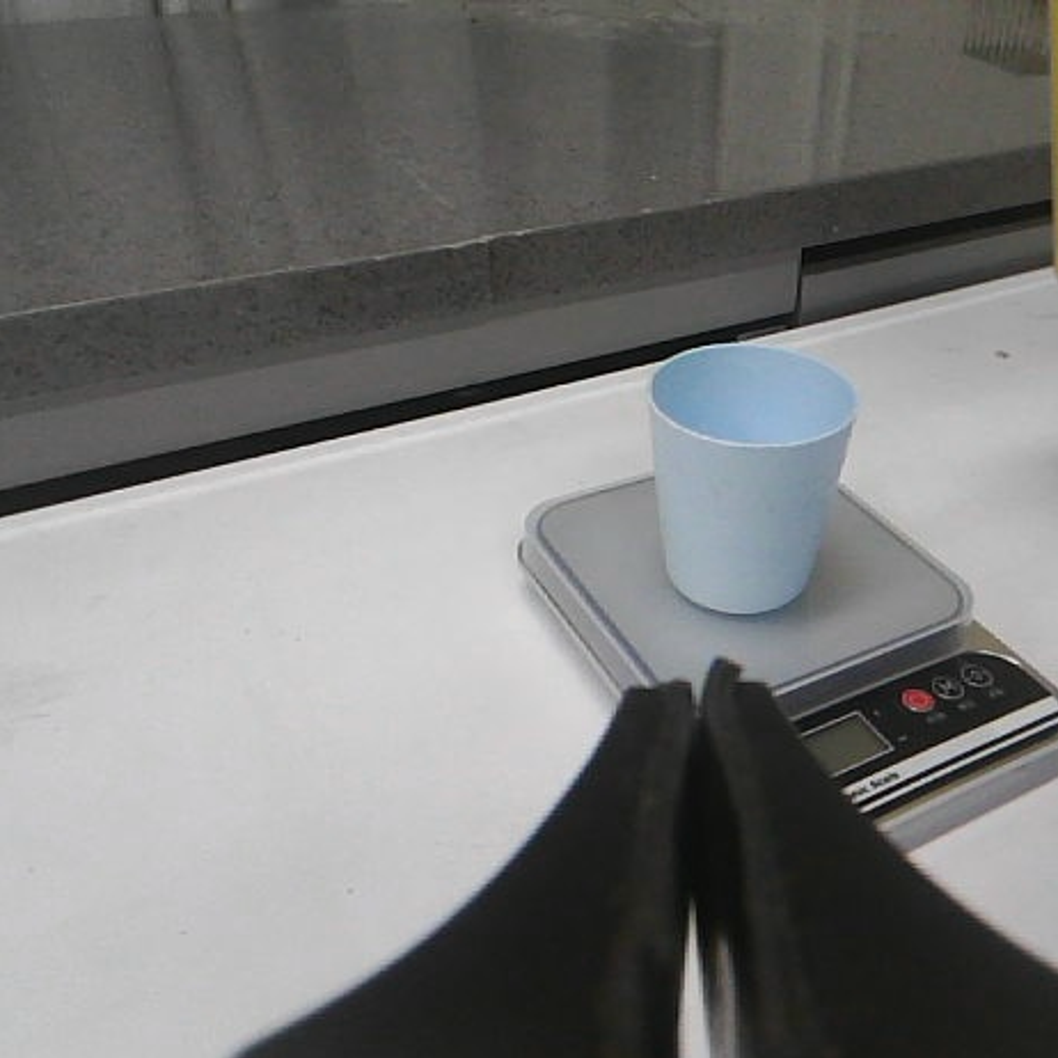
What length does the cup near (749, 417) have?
10.3 centimeters

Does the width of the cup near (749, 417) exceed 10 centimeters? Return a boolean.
false

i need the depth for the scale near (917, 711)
41.1 centimeters

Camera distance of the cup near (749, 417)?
44.4 centimeters

